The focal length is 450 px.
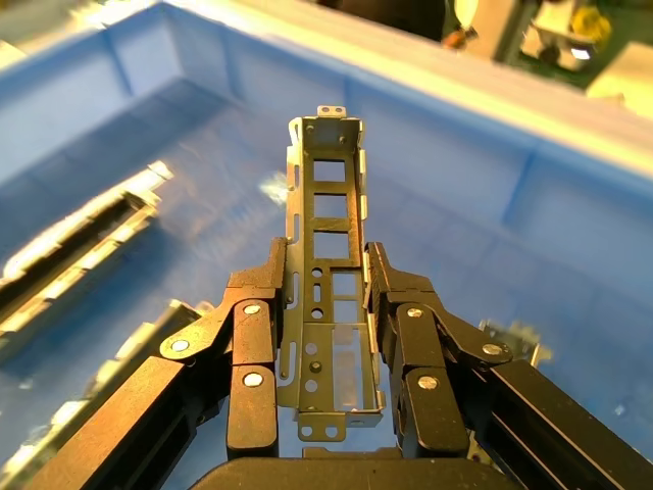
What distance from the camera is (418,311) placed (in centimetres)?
10.9

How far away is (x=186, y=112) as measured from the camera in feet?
1.212

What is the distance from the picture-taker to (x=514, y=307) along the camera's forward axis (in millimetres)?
256

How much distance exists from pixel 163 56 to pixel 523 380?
392mm

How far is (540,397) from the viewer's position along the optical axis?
8.4 cm

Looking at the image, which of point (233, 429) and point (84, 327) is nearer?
point (233, 429)

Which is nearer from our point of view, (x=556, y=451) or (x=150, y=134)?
(x=556, y=451)

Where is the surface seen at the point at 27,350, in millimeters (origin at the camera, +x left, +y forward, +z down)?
(167, 238, 59)

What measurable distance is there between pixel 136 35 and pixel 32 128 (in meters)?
0.109

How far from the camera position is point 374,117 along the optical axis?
0.975ft

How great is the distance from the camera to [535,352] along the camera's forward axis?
0.706ft

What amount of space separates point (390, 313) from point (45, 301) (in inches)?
8.48

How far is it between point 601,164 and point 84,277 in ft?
0.947

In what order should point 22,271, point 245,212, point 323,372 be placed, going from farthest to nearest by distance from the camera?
1. point 245,212
2. point 22,271
3. point 323,372

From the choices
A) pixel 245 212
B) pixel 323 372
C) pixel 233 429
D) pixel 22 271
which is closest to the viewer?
pixel 233 429

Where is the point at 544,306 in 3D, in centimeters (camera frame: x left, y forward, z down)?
(-12.3, 25.7, 3.5)

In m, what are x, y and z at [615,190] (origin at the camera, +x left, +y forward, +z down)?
(-0.148, 0.233, -0.028)

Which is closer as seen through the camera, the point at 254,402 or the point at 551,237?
the point at 254,402

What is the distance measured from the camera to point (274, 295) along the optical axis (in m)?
0.114

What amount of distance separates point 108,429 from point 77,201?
28.6 cm

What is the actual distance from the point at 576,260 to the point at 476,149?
0.296 feet

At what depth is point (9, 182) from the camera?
1.049ft

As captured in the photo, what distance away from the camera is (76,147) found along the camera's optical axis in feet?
1.128
